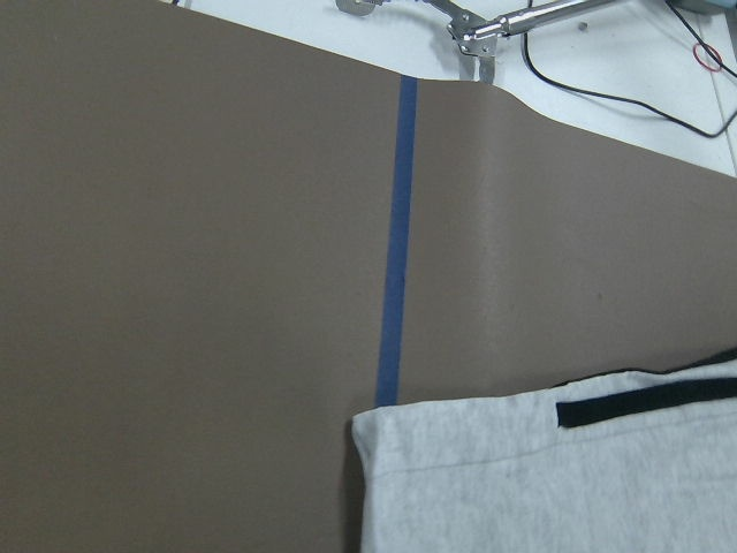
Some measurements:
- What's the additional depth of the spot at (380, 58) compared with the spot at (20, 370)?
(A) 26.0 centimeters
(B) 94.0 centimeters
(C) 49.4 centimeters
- A
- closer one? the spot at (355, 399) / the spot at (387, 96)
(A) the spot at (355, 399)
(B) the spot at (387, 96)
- A
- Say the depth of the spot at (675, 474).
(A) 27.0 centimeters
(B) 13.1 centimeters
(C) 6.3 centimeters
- A
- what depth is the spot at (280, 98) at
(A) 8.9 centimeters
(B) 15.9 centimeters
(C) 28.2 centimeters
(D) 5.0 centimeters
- C
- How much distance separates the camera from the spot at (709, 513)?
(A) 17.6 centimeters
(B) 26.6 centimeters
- B
